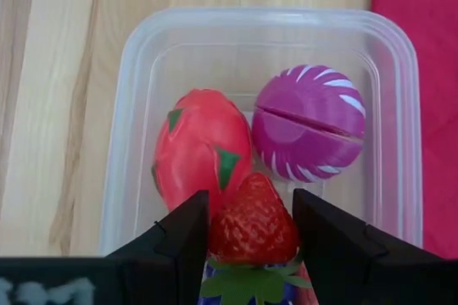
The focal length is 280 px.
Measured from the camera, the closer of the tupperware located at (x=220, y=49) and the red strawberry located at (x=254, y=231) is the red strawberry.
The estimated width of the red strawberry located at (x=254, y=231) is 26 millimetres.
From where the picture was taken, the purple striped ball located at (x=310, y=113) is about 115 millimetres away.
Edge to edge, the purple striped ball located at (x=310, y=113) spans 49 millimetres.
